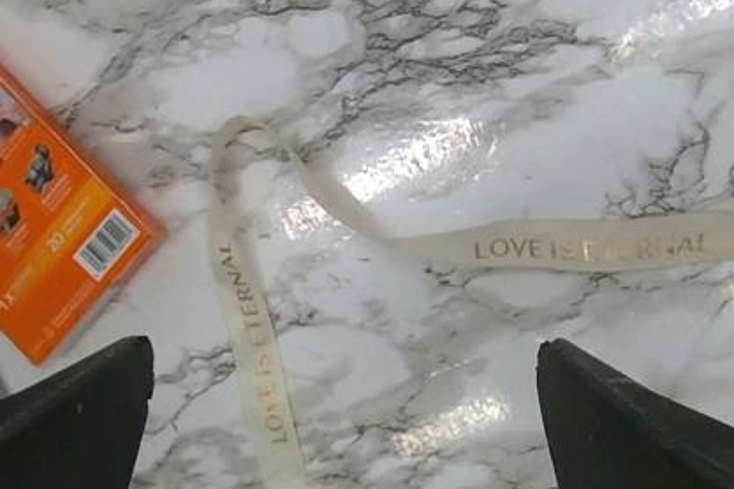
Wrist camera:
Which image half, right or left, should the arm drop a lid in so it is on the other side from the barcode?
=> right
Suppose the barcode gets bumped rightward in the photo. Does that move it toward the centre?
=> yes
